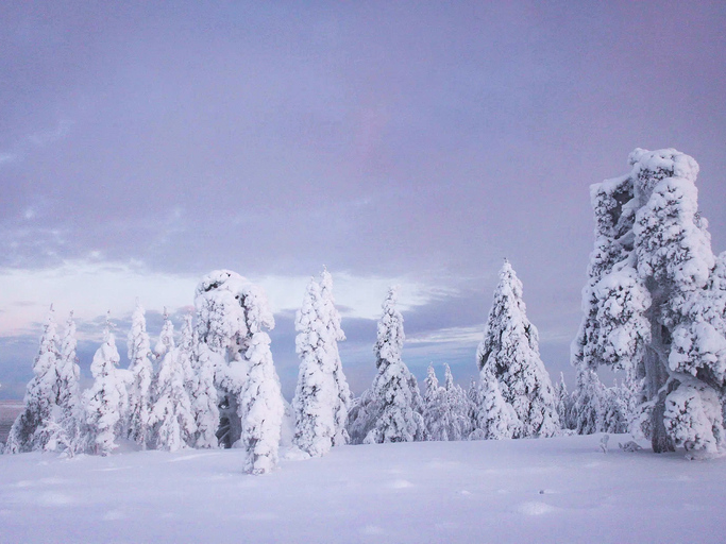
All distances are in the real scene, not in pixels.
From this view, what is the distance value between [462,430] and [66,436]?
1713 inches

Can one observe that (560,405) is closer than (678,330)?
No

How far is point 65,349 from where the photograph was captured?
38.1 m

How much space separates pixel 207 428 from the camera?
33.2m

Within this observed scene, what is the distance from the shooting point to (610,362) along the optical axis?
16.0 m

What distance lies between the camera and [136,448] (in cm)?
3270

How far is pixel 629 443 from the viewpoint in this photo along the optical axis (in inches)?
682

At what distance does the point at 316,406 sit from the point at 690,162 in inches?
734

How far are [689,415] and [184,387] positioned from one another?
96.9 feet

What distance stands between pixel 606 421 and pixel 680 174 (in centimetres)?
3611

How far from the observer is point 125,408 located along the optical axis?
2916 cm

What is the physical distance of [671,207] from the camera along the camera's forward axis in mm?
15579

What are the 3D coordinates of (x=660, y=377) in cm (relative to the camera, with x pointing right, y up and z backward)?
(1086, -387, -1758)

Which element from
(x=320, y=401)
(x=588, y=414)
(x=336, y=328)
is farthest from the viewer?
(x=588, y=414)

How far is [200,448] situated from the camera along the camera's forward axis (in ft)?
104

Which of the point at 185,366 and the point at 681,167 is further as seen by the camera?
the point at 185,366

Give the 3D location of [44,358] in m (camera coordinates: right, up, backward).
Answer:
(-26.13, -7.10, -38.56)

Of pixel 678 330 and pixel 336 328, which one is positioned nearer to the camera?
pixel 678 330

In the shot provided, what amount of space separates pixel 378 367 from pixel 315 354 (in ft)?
33.1

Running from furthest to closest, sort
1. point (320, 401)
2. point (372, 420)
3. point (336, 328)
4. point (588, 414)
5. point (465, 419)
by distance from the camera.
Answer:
1. point (465, 419)
2. point (588, 414)
3. point (372, 420)
4. point (336, 328)
5. point (320, 401)

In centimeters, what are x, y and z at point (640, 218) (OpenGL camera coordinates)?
(926, 179, -1607)

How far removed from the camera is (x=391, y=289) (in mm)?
34916

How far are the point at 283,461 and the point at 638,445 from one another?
1440cm
